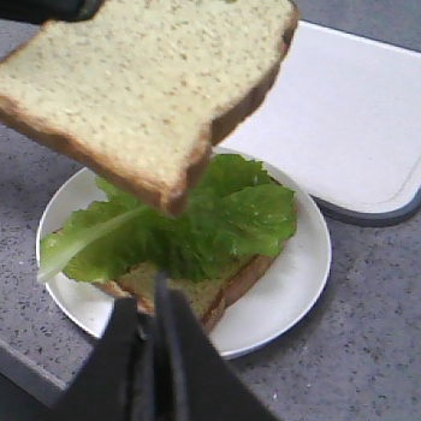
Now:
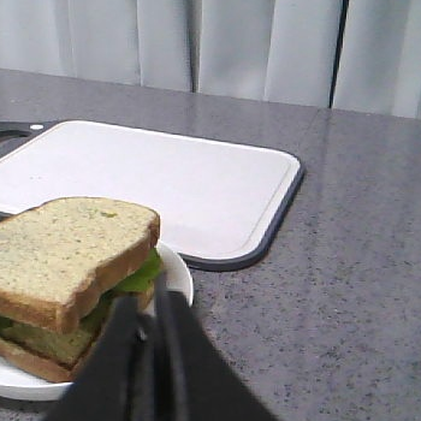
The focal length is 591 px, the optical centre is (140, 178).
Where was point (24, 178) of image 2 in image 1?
hidden
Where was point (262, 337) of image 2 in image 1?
[405, 321]
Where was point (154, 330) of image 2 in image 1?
on the gripper
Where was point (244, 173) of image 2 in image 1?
[405, 92]
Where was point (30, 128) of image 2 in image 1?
hidden
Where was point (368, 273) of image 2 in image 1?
out of view
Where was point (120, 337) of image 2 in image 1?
on the gripper
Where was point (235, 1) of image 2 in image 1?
out of view
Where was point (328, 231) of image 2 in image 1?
out of view
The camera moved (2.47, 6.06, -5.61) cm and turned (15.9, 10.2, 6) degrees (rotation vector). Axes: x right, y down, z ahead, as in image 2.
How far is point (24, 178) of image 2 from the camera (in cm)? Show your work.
In image 1: hidden, so can't triangulate
Estimated depth ≈ 59.8 cm
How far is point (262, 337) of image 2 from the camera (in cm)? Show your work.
In image 1: (405, 321)
Lens distortion: small
With the camera's turn undone = (405, 321) rotated by (-15.9, -10.2, -6) degrees = (329, 470)
Shift in y = 470 - 337 = 133 px
Pixels from centre = 470 - 178 = 292 px
Depth = (focal length · move down - pixels from centre · move ahead) / shift = (591 · 6.06 - 292 · (-5.61)) / 133 = (3581.46 - (-1638.12)) / 133 = 5219.58 / 133 = 39.2 cm
